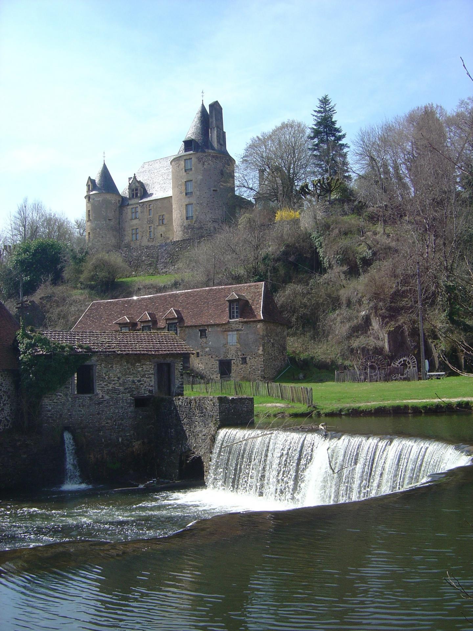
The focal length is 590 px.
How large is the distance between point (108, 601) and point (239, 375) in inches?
1110

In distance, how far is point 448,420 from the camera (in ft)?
72.9

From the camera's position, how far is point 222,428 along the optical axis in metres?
19.4

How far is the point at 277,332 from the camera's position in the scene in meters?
37.7

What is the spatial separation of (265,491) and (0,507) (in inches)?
308

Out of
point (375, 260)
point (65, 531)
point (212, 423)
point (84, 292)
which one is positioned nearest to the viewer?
point (65, 531)

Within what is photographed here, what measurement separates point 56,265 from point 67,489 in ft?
128

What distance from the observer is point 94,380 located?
71.9ft

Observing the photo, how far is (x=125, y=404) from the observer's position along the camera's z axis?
22.2 meters

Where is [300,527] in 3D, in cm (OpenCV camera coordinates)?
(126, 417, 1153)

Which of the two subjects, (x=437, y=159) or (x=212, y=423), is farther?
(x=437, y=159)

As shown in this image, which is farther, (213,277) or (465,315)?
(213,277)

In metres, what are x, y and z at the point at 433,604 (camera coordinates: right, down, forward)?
(2.61, 3.84, 7.79)

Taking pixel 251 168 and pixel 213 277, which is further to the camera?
pixel 251 168

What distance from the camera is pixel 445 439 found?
53.2 ft

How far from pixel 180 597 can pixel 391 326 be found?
29647 millimetres

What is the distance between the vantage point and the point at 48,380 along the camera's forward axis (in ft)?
67.6

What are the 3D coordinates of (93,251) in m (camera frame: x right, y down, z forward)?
(-14.91, -6.64, 60.88)

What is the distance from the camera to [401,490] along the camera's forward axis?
13.2 meters

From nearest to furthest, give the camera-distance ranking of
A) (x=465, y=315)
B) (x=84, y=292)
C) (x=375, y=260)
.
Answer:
1. (x=465, y=315)
2. (x=375, y=260)
3. (x=84, y=292)

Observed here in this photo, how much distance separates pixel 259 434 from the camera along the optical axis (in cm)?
1758

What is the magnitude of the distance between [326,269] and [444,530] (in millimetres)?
36514

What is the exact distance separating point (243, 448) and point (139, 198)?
49083mm
